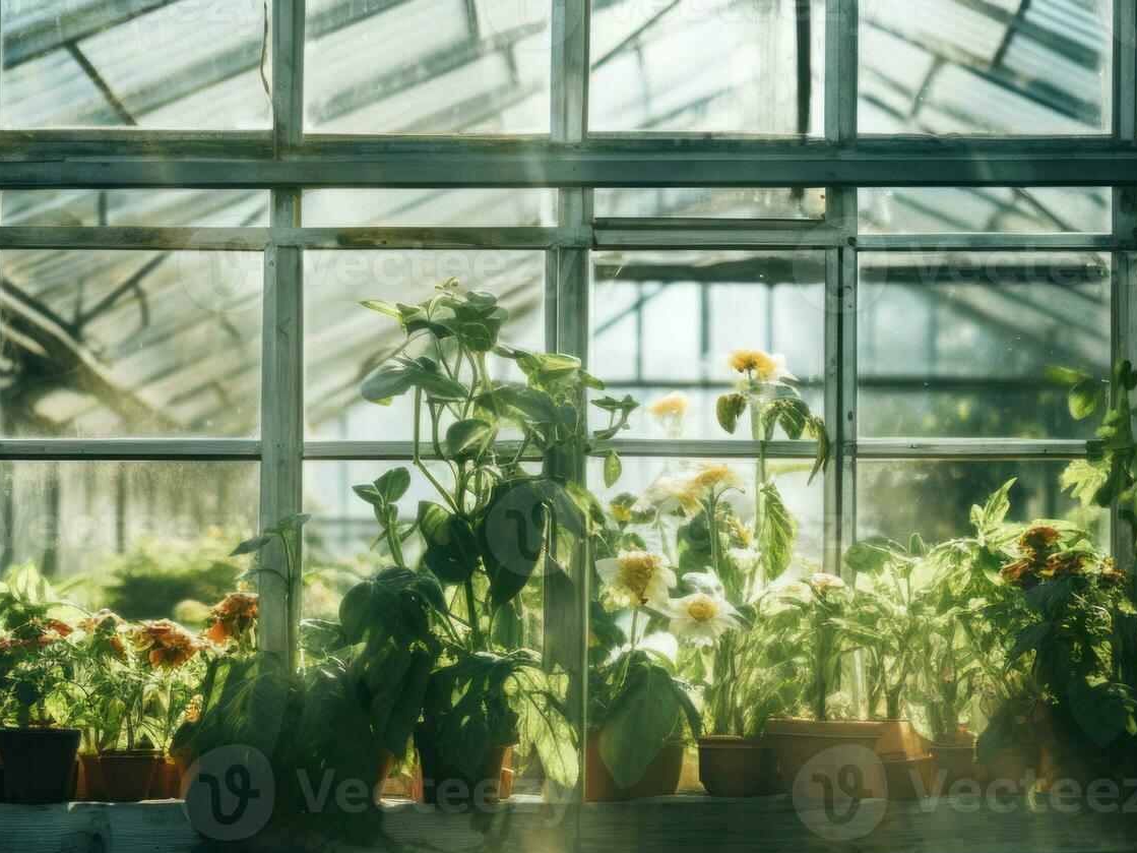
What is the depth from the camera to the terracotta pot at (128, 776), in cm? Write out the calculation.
Edges: (83, 766), (163, 764)
Actual size across the view ≈ 20.8 cm
Size in the image = sqrt((163 - 83)^2 + (766 - 764)^2) = 80 px
Focal length ≈ 1510 px
Depth = focal length * actual size / size in the image = 1510 * 20.8 / 80 = 392.6 cm
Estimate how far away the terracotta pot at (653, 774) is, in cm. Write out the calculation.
Edges: (584, 767), (682, 767)
Actual size across the view ≈ 25.2 cm
Size in the image = 682 - 584 = 98 px
Depth = focal length * actual size / size in the image = 1510 * 25.2 / 98 = 388.3 cm
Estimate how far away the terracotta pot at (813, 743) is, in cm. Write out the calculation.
Edges: (764, 733), (885, 733)
Actual size across the view ≈ 30.1 cm
Size in the image = 885 - 764 = 121 px
Depth = focal length * actual size / size in the image = 1510 * 30.1 / 121 = 375.6 cm
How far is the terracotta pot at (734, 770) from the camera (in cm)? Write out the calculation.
Edges: (697, 766), (772, 766)
Actual size across the view ≈ 19.2 cm
Size in the image = 772 - 697 = 75 px
Depth = focal length * actual size / size in the image = 1510 * 19.2 / 75 = 386.6 cm
